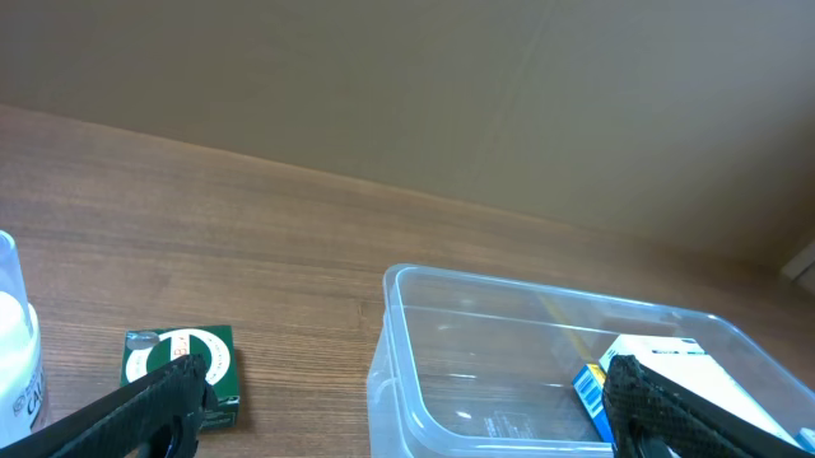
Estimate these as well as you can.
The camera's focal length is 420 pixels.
- Look at the green box near 205,341. Is the white bottle near 23,401 farther from the camera than that, or closer?
= closer
- Should the gripper move right or left so that it ends up farther from the container near 490,339?
= left
- Which way — right or left — should the gripper move to line up with the green box near 205,341?
= left
- Answer farther or closer: relative to the camera, which way must the container near 490,339 move to reach the white bottle near 23,401?
= closer
